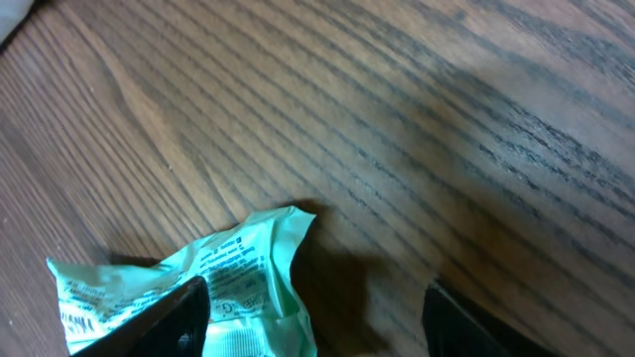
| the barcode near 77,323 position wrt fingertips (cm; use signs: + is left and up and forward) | (+9.0, -3.0, +1.4) |
